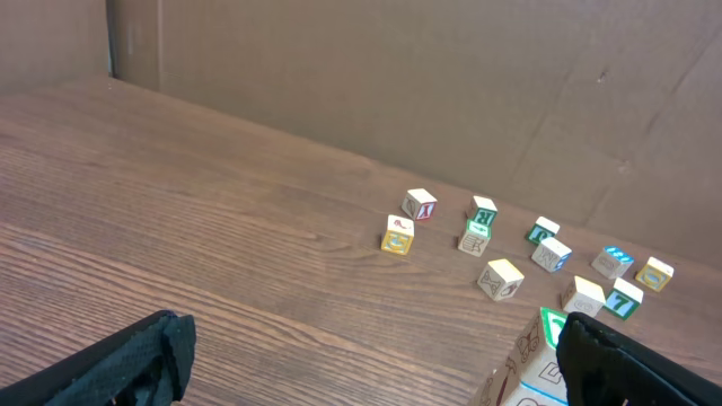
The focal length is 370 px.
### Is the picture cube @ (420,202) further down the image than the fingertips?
No

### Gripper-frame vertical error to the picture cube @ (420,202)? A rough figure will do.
Down: 0.14 metres

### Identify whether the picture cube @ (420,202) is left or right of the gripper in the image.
Right

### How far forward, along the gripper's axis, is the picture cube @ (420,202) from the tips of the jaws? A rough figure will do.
0.36 metres

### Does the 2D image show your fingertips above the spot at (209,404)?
Yes

